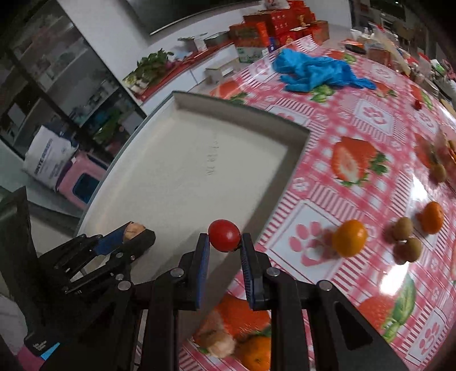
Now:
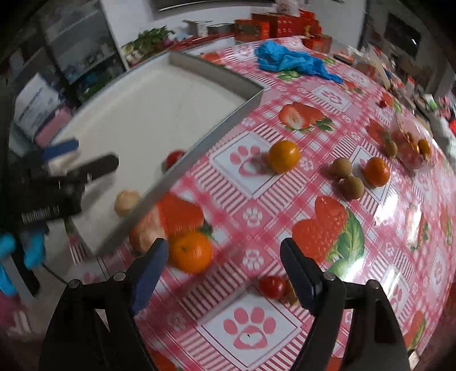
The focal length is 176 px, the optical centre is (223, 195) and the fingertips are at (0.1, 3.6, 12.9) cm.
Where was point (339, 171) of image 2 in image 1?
[401, 235]
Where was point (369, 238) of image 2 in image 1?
[420, 293]
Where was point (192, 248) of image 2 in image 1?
[265, 360]
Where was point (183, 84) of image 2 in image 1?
[204, 135]
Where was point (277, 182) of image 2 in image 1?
[342, 265]
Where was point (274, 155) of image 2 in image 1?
[341, 239]
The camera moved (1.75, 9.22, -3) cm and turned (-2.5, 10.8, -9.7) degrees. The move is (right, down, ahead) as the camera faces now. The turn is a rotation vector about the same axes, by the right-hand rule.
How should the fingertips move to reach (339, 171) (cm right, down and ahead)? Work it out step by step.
Match in image 1: (401, 235)
Lens distortion: too large to triangulate
Depth by eye ≈ 16.7 cm
Right of the camera ≈ 13.2 cm
Down from the camera ≈ -2.6 cm
Offset = (right, down, depth) - fingertips = (13.2, -2.6, 16.7) - (0.1, 3.6, 12.9) = (13.1, -6.2, 3.8) cm
Between the fingers? no
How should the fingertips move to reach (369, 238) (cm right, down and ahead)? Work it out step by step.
Match in image 1: (420, 293)
Lens distortion: too large to triangulate
Depth by eye ≈ 14.3 cm
Right of the camera ≈ 16.6 cm
Down from the camera ≈ 4.9 cm
Offset = (right, down, depth) - fingertips = (16.6, 4.9, 14.3) - (0.1, 3.6, 12.9) = (16.5, 1.3, 1.4) cm
Between the fingers? no
